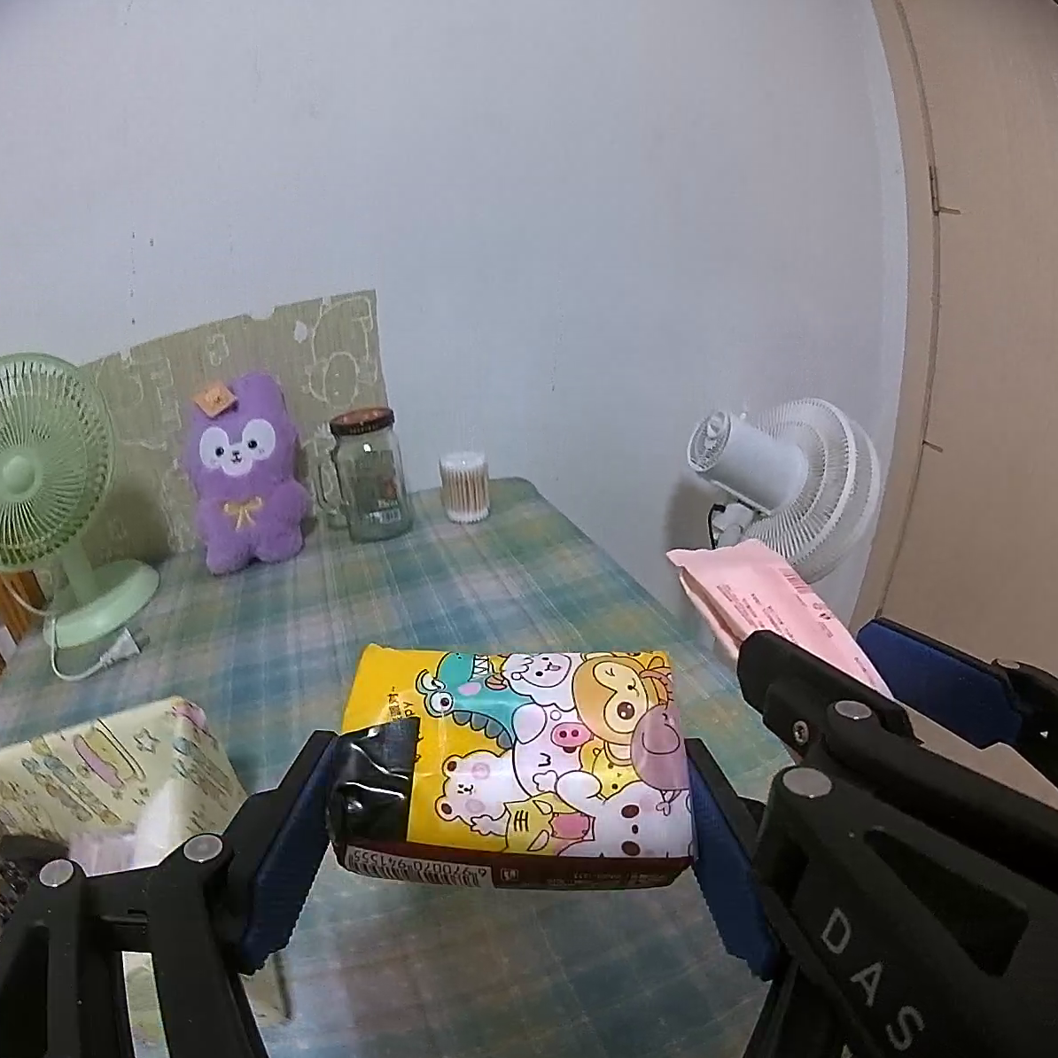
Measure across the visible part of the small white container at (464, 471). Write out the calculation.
Actual span ~ 8.4 cm
Opposite edges: (465, 451), (465, 523)
Span in pixels = 523 - 451 = 72 px
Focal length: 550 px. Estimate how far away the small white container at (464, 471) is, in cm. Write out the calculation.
Distance from the camera = focal length * actual span / span in pixels = 550 * 8.4 / 72 = 64.2 cm
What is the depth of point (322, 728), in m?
0.367
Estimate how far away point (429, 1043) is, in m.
0.186
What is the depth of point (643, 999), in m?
0.197
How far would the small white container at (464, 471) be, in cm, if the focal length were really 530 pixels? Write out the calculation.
Distance from the camera = focal length * actual span / span in pixels = 530 * 8.4 / 72 = 61.8 cm
